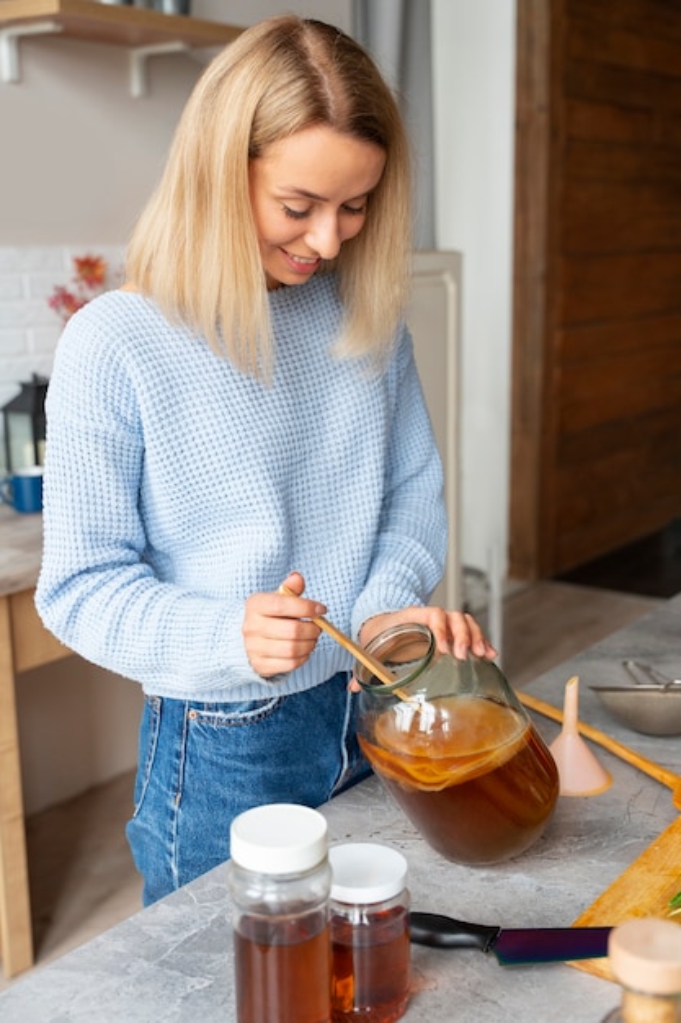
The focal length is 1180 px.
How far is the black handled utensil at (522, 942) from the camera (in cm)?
85.4
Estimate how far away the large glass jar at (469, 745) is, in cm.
92.7
